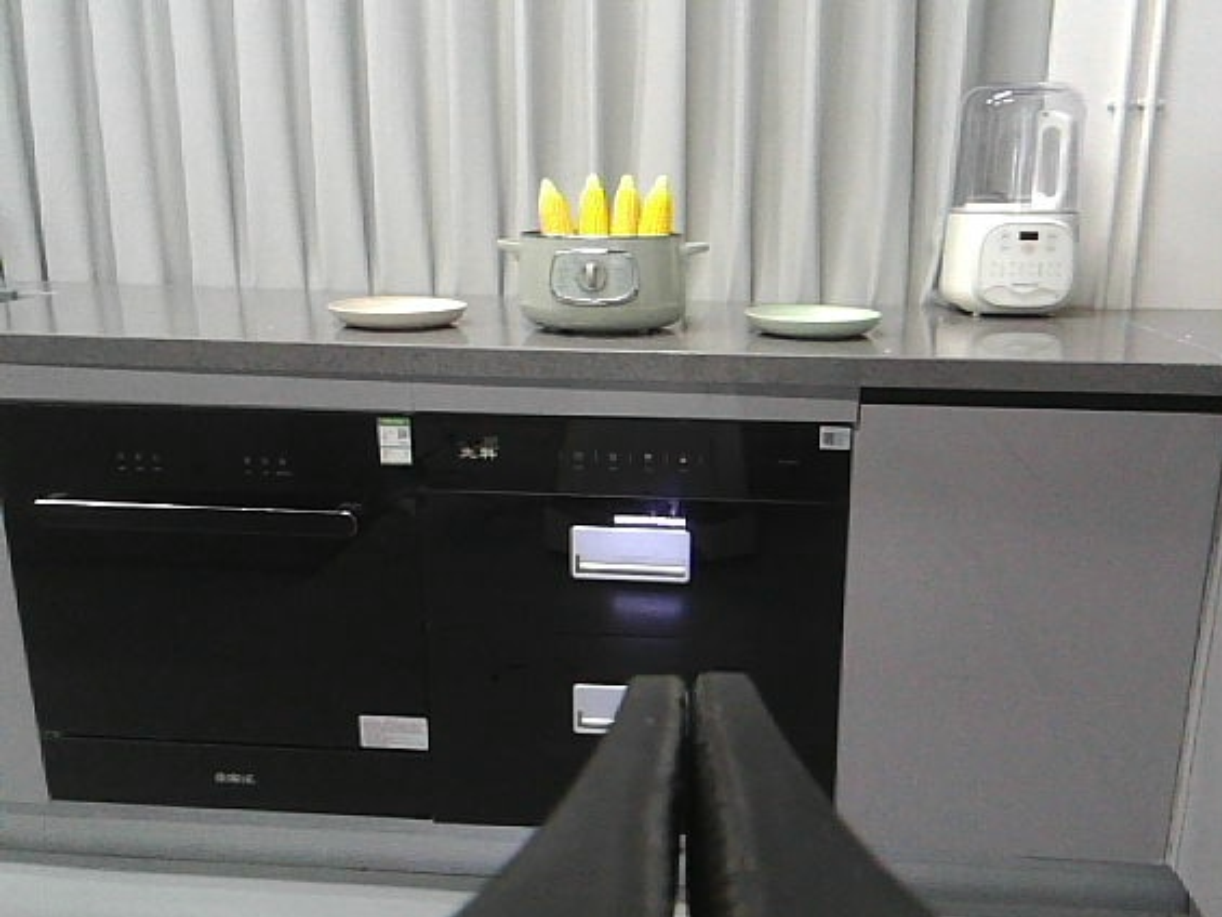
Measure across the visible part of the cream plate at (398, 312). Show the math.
Real size ≈ 18.2 cm
Edge pixels: (331, 312), (463, 312)
Size in the image = 463 - 331 = 132 px
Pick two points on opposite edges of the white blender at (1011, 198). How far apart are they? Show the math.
Real size ≈ 21.4 cm
Edge pixels: (952, 194), (1075, 203)
Size in the image = √((1075 - 952)² + (203 - 194)²) = 123 px
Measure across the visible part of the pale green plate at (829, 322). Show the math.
Real size ≈ 18.1 cm
Edge pixels: (749, 322), (879, 322)
Size in the image = 879 - 749 = 130 px
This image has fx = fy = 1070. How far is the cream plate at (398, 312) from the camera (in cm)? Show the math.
Depth = focal length · real size / size in the image = 1070 · 18.2 / 132 = 147.5 cm
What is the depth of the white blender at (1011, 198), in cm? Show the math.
Depth = focal length · real size / size in the image = 1070 · 21.4 / 123 = 186.2 cm
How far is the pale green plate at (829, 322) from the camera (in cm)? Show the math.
Depth = focal length · real size / size in the image = 1070 · 18.1 / 130 = 149.0 cm
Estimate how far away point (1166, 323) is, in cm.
172.6
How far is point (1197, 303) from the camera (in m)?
1.93
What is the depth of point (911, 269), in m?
1.96
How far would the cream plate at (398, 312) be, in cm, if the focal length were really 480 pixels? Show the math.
Depth = focal length · real size / size in the image = 480 · 18.2 / 132 = 66.2 cm
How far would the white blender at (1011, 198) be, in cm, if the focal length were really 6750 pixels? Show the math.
Depth = focal length · real size / size in the image = 6750 · 21.4 / 123 = 1174.4 cm
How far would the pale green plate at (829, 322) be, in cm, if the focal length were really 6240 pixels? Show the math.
Depth = focal length · real size / size in the image = 6240 · 18.1 / 130 = 868.8 cm
